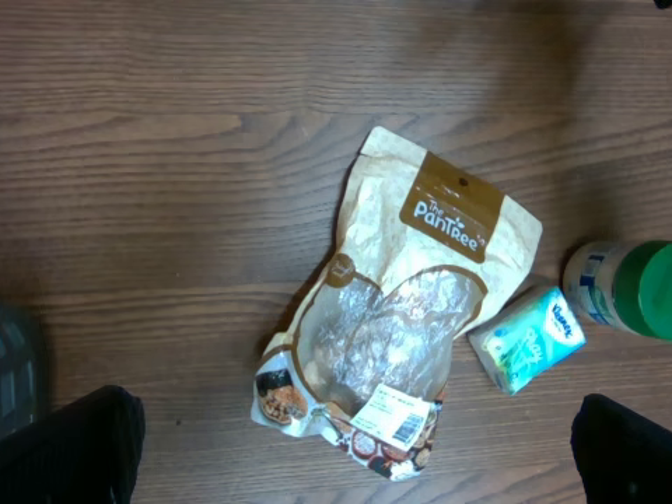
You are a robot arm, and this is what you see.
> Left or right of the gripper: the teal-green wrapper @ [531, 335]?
right
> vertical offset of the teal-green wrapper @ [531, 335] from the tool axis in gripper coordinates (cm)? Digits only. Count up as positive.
-12.8
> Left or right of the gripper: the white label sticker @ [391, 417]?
right
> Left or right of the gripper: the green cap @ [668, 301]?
right
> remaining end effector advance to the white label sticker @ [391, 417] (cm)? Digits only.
15.5
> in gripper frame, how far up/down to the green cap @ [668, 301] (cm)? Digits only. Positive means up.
-8.2
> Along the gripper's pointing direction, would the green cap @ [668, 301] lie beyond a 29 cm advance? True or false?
false
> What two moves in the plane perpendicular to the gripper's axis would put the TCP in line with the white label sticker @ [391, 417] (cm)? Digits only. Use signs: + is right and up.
2.5, -16.2
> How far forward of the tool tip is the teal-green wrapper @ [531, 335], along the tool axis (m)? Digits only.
0.201
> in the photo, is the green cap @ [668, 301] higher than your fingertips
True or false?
true
